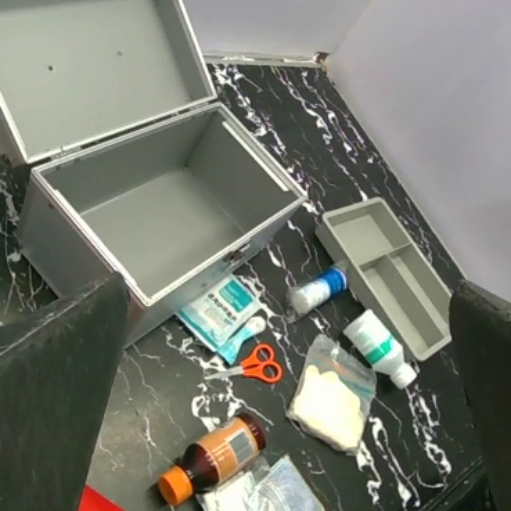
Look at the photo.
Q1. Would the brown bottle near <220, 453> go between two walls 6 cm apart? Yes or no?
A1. yes

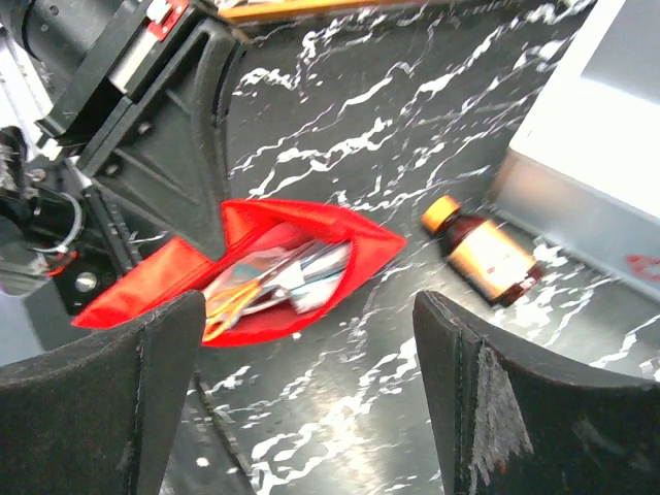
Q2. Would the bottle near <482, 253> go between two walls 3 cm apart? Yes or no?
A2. no

